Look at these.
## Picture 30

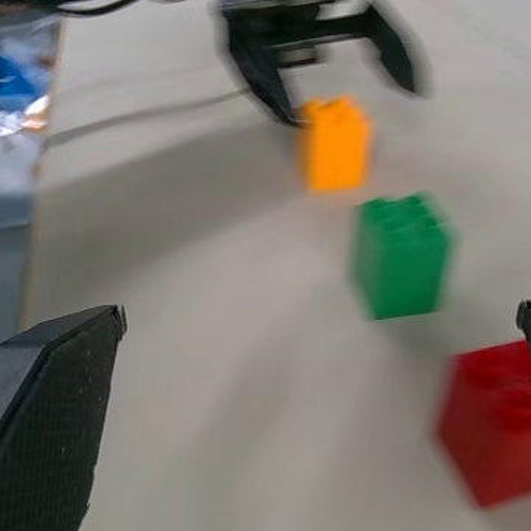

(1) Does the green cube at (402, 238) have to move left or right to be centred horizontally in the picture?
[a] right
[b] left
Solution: [b]
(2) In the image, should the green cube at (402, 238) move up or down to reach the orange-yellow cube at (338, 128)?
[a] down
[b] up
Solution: [b]
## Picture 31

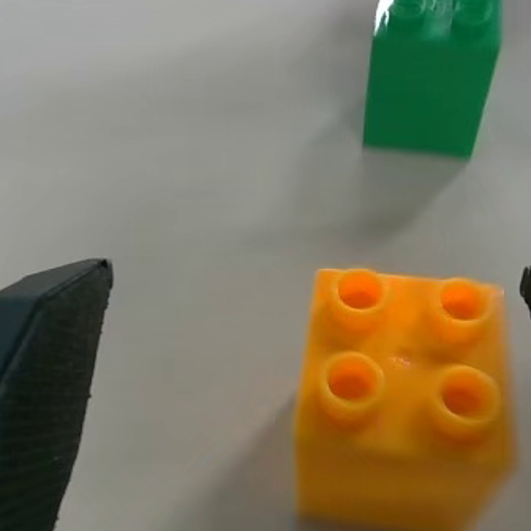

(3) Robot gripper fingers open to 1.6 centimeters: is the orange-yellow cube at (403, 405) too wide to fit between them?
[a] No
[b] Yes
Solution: [b]
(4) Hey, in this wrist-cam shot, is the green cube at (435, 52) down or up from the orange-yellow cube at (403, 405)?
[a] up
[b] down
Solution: [a]
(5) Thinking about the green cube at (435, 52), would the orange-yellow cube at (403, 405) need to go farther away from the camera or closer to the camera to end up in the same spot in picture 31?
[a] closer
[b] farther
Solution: [b]
